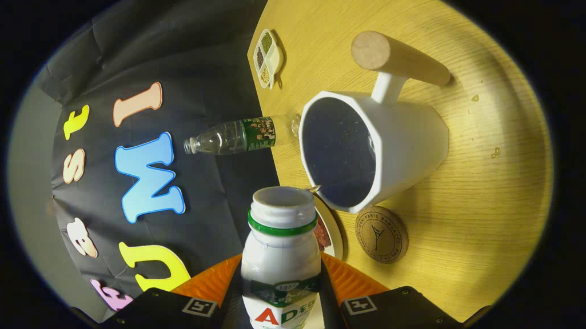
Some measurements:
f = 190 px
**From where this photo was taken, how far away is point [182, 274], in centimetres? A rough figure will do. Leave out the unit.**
50

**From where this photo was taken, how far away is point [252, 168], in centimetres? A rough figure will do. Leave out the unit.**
67

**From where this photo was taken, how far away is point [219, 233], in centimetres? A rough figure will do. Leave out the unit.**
59

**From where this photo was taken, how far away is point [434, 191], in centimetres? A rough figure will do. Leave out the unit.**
14

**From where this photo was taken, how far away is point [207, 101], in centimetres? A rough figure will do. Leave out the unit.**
68

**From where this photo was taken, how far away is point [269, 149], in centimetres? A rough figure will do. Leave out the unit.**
70

